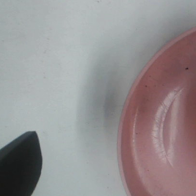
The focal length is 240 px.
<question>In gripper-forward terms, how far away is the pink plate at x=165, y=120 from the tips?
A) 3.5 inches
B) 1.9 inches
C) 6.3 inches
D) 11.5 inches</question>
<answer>A</answer>
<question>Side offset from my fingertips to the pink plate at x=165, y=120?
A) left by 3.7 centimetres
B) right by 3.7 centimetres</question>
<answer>B</answer>
